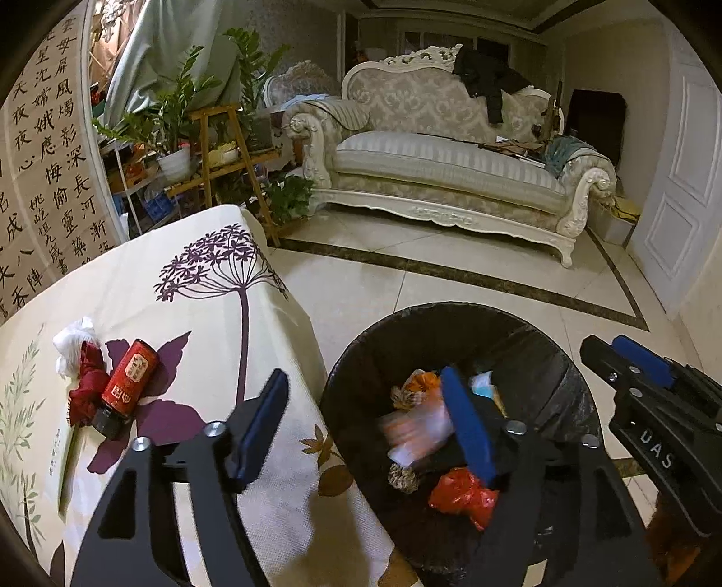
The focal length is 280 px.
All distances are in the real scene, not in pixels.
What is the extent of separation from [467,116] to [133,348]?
204.1 centimetres

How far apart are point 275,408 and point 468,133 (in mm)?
1997

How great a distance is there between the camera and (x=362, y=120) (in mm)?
1552

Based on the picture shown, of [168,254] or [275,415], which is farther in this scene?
[168,254]

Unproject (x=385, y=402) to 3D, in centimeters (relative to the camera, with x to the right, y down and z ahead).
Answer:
(2.4, 11.5, 30.8)

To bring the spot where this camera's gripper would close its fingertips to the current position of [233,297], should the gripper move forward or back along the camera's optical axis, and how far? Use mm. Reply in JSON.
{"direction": "forward", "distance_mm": 68}

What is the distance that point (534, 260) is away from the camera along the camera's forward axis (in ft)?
4.444

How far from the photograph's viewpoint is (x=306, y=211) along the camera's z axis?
133.3cm

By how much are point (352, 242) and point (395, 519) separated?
1333 millimetres

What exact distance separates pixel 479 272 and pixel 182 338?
4.279ft

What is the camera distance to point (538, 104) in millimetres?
1268

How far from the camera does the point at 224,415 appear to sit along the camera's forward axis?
0.432ft

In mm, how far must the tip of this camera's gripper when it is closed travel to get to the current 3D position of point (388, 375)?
193

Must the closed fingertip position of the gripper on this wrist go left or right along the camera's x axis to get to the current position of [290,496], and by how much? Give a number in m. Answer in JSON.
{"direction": "left", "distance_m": 0.035}

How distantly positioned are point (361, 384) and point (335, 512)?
0.174m

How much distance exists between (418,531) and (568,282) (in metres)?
1.553

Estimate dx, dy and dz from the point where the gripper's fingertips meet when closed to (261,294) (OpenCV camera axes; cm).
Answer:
(-7.9, -4.2, 7.1)

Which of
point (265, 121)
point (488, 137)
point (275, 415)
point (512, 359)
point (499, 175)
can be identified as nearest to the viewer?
point (275, 415)

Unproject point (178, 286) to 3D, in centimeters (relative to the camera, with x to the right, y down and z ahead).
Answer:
(-16.9, -1.6, 21.0)

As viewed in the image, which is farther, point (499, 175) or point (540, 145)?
point (540, 145)

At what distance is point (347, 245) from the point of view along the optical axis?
54.60 inches

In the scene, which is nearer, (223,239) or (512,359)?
(223,239)

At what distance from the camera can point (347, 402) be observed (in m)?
0.243

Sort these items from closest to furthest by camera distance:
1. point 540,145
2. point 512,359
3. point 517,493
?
1. point 517,493
2. point 512,359
3. point 540,145

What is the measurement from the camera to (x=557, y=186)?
107.9 cm

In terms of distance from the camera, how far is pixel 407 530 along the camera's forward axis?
0.162 metres

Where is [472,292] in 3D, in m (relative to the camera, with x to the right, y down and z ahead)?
(0.474, -0.048, 1.158)
